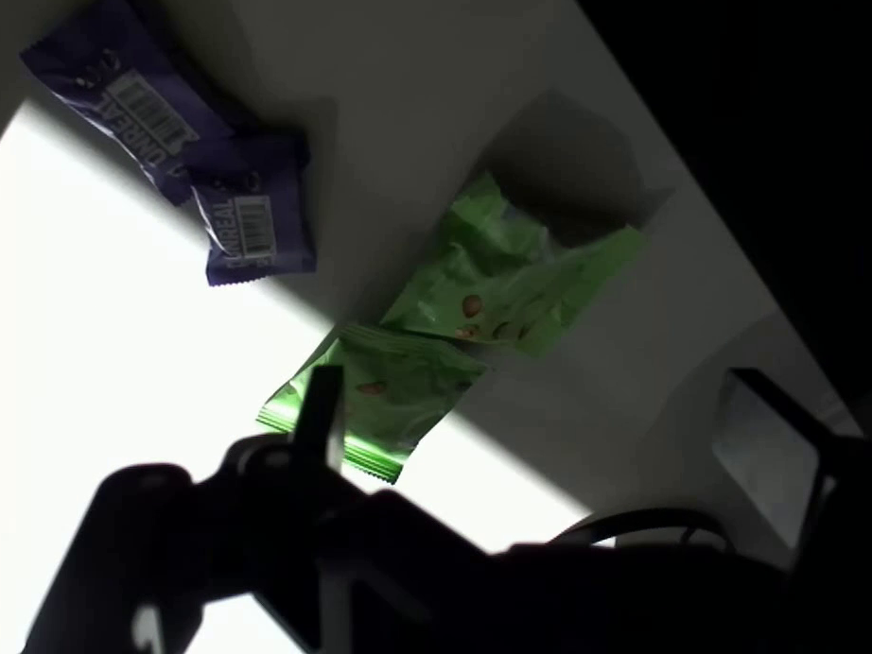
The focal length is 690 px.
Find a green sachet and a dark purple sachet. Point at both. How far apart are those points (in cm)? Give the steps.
Green sachet: pixel (409, 373), depth: about 34.4 cm
Dark purple sachet: pixel (245, 168), depth: about 26.7 cm
Offset in the image plane: about 10.7 cm
Depth offset = 34.4 - 26.7 = 7.7 cm
Total distance = sqrt(offset in the image plane^2 + depth offset^2) = sqrt(10.7^2 + 7.7^2) = 13.2 cm
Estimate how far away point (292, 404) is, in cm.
37.0
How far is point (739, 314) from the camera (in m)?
0.383
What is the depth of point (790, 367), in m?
0.419
